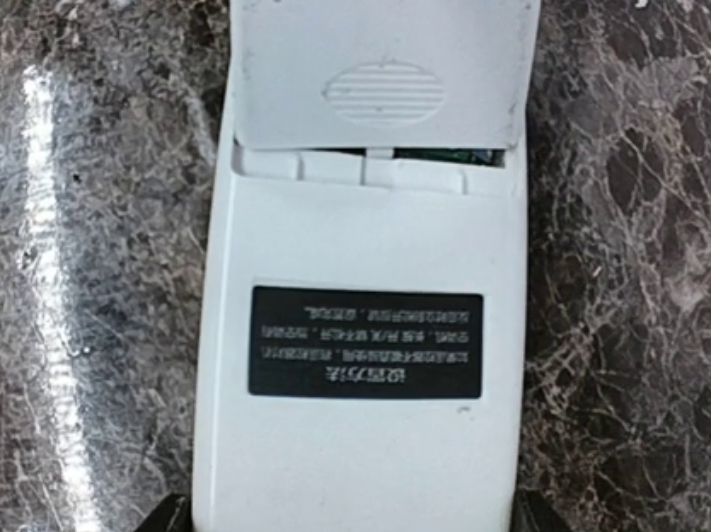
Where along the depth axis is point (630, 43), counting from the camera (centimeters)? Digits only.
12.3
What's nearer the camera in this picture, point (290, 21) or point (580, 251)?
point (290, 21)
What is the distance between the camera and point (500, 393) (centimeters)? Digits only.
9.1
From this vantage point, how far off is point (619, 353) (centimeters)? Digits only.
11.2
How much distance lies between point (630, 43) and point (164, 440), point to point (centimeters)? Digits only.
13.5
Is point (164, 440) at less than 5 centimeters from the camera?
no
